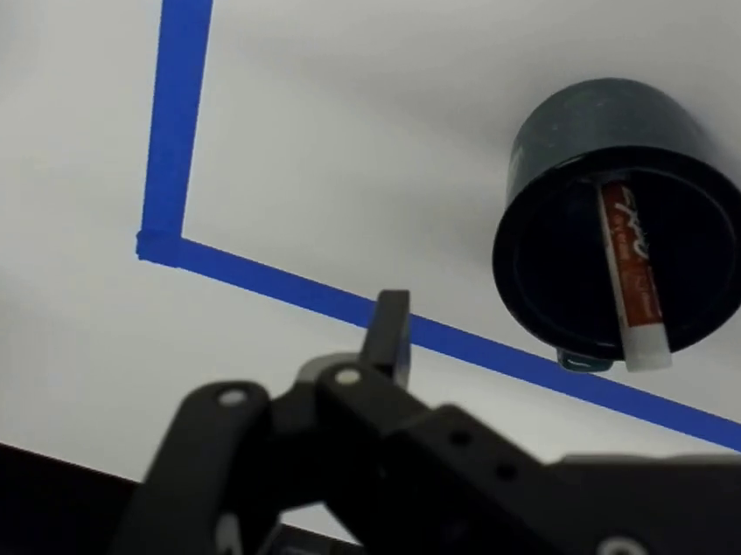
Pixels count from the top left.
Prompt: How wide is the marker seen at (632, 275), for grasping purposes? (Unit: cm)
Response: Best guess: 1.7 centimeters.

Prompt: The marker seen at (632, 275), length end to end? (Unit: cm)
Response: I'd say 8.1 centimeters.

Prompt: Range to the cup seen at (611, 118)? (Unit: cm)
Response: Maybe 25.8 centimeters.

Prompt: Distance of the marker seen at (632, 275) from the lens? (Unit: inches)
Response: I'd estimate 10.5 inches.

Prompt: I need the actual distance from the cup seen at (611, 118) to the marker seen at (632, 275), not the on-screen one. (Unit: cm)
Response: 6.5 centimeters or so.

